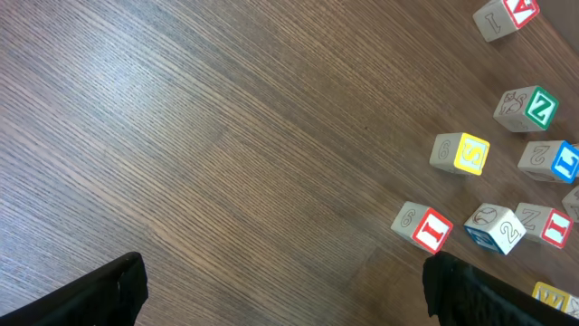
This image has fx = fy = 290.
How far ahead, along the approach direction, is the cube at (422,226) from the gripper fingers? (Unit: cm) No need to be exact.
around 12 cm
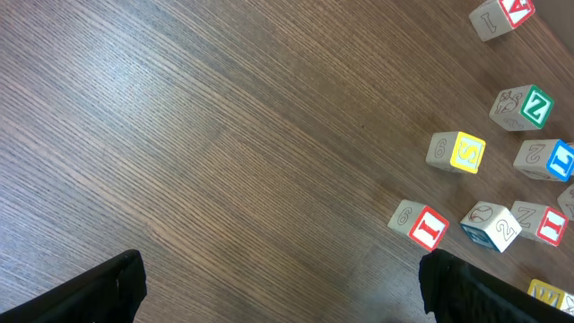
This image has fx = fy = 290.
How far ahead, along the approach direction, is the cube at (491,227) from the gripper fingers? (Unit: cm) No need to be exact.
around 13 cm
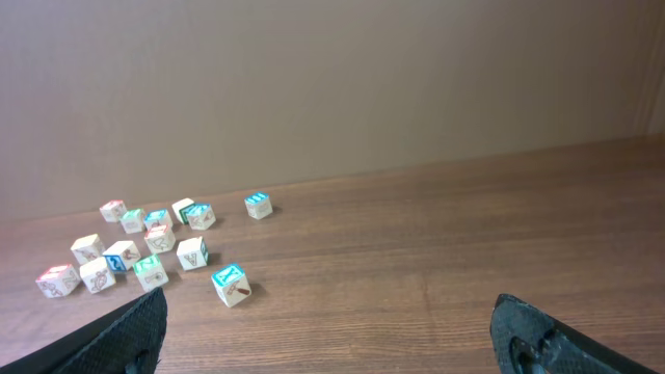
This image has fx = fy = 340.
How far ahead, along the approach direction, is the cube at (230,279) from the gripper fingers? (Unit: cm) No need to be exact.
around 21 cm
